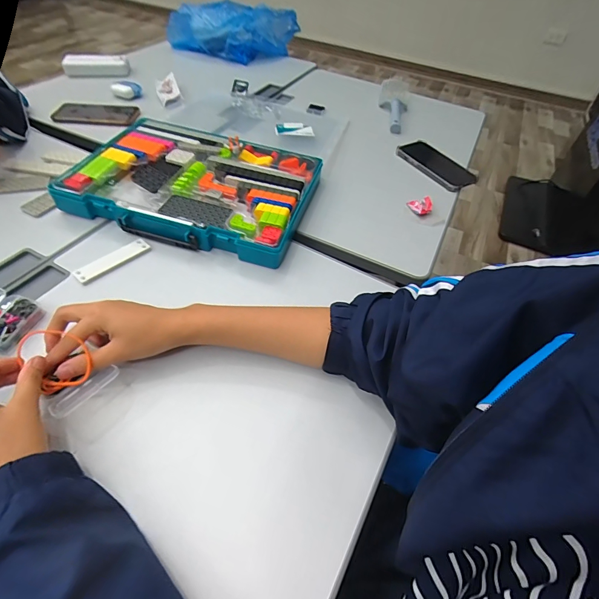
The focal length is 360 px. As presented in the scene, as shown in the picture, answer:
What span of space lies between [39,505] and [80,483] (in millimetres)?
43

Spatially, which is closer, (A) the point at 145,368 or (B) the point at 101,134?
(A) the point at 145,368

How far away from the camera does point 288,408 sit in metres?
0.38

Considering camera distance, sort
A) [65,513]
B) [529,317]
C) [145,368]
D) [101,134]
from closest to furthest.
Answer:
1. [529,317]
2. [65,513]
3. [145,368]
4. [101,134]

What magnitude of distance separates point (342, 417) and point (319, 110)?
73.4cm

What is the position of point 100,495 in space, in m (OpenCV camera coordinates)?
(-0.169, 0.165, 0.300)

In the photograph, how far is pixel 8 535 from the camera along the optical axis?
23.8 centimetres

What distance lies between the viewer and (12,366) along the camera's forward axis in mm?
334

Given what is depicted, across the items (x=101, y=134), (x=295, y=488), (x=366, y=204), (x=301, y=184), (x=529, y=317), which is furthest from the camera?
(x=366, y=204)

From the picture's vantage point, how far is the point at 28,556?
0.23 meters

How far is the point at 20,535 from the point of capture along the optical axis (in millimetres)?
239

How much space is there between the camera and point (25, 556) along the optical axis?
232 millimetres

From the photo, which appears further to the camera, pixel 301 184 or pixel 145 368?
pixel 301 184

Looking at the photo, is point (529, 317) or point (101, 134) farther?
point (101, 134)

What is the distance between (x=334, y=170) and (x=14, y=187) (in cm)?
65.0

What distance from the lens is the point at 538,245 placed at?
151.0 centimetres

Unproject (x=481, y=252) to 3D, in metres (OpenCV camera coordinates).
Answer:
(0.771, -0.201, 1.506)

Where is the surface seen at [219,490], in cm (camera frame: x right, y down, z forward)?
(-7.3, 17.6, 32.6)

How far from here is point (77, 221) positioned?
1.770ft

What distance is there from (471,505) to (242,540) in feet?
0.69

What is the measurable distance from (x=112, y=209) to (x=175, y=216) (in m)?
0.10

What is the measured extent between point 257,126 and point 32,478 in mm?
712

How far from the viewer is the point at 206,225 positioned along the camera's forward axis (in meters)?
0.51
